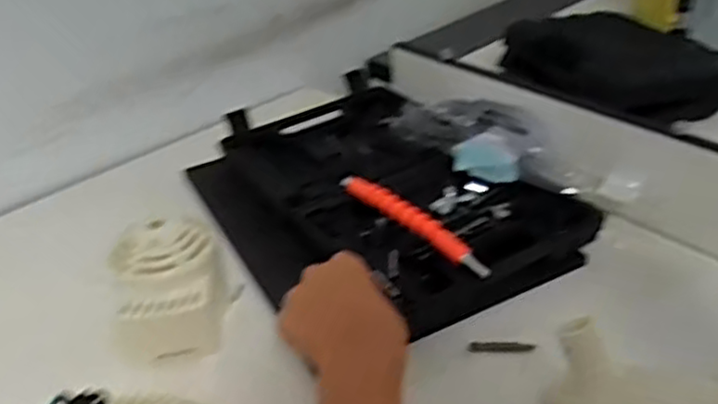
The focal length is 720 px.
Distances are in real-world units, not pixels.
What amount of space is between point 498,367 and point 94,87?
1.590ft

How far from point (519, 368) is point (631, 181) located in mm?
191

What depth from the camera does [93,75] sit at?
0.716 m

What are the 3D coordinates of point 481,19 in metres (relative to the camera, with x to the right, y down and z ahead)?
(0.186, -0.275, 1.087)

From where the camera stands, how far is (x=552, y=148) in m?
0.640

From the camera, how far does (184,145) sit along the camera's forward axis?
0.787 meters

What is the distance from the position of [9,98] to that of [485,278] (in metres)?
0.483

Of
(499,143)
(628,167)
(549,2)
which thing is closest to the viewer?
(628,167)

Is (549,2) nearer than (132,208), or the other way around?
(132,208)

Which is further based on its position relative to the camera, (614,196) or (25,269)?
(25,269)

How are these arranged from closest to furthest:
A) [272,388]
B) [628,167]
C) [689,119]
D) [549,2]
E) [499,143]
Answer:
[272,388], [628,167], [499,143], [689,119], [549,2]

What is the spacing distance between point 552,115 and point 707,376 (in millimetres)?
321

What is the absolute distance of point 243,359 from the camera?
21.41 inches

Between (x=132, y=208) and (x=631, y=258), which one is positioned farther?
(x=132, y=208)

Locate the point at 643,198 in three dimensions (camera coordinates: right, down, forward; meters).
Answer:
(0.236, -0.003, 0.596)

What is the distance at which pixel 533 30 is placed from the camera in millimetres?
819

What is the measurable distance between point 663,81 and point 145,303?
1.764 feet

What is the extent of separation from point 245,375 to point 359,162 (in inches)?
9.93

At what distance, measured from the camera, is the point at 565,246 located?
0.584m

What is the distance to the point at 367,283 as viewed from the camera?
0.472 meters

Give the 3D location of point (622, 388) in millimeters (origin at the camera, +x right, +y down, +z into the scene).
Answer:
(150, 106, 408)

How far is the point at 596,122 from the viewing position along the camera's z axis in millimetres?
624

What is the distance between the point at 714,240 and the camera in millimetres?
586
